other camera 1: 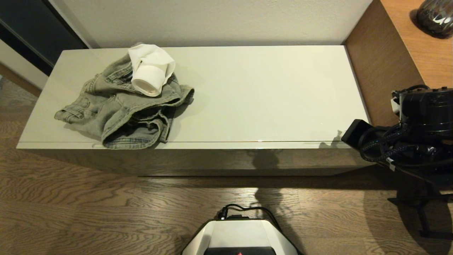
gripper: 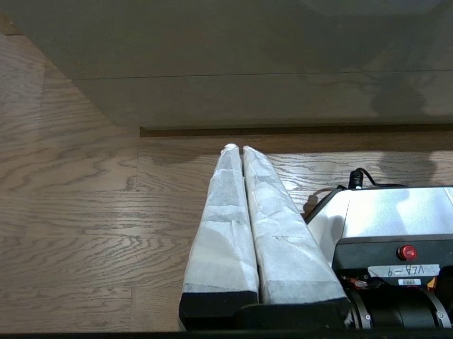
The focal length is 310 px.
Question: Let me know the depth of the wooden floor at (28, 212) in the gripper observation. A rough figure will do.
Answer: 854 millimetres.

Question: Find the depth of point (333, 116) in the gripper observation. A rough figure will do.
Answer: 785 millimetres.

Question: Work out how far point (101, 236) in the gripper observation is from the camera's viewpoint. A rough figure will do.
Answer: 840 millimetres.

